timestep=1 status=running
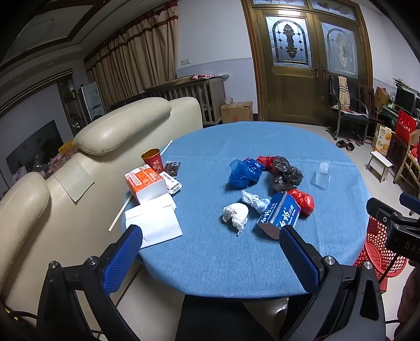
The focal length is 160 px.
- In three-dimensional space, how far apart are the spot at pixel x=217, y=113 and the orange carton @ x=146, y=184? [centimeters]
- around 209.5 cm
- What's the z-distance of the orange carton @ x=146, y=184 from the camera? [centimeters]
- around 39.5 cm
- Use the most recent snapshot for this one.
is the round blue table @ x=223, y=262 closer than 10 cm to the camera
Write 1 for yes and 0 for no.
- 0
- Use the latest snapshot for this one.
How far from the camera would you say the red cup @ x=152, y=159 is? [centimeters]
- around 51.2 cm
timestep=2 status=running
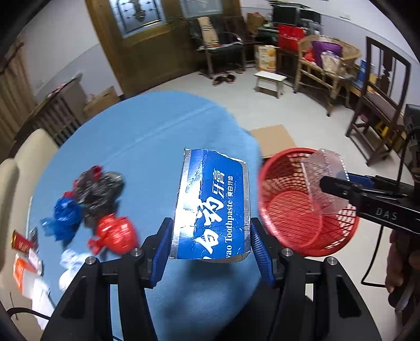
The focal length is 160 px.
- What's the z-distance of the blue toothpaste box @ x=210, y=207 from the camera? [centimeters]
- around 11.1 cm
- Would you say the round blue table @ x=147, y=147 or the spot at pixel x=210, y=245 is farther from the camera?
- the round blue table @ x=147, y=147
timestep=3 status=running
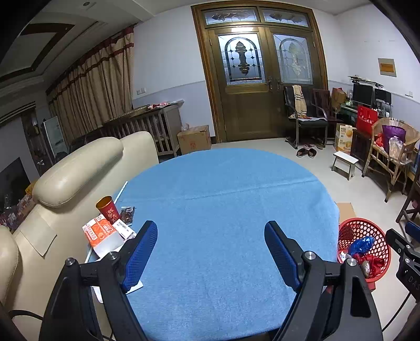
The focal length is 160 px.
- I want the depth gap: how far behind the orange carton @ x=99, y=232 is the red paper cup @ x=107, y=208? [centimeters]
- around 9.0 cm
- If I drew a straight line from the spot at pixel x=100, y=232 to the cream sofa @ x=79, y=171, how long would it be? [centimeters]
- around 26.0 cm
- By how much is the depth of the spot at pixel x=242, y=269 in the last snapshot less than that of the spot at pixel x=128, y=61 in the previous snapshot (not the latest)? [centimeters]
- 138.3 cm
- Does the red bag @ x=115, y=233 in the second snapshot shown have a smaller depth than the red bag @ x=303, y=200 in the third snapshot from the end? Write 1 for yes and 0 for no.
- 1
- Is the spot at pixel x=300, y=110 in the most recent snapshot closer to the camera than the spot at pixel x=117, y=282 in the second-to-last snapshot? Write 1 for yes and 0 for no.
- 0
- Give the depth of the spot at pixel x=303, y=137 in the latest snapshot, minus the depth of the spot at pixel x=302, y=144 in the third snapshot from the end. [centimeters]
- 184.6 cm
